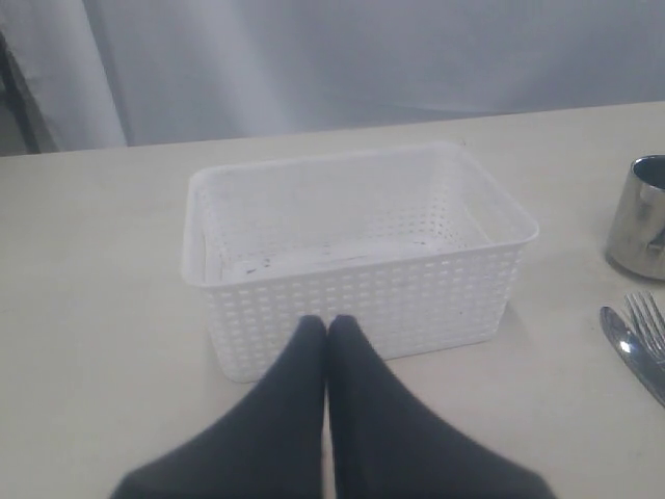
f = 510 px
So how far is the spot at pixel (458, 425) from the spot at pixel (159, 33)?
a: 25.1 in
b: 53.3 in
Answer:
a: 25.1 in
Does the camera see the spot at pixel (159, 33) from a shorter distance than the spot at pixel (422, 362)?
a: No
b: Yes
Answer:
a: No
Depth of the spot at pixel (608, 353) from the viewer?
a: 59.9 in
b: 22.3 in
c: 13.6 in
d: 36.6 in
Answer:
c: 13.6 in
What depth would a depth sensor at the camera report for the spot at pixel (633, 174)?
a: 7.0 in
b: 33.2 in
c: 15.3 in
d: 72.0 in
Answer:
c: 15.3 in
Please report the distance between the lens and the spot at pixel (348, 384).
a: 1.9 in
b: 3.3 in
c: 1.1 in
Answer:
b: 3.3 in
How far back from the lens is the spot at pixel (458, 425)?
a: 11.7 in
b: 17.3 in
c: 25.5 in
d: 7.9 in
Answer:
a: 11.7 in
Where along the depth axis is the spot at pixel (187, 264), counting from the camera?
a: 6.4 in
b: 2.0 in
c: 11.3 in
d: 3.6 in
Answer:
c: 11.3 in
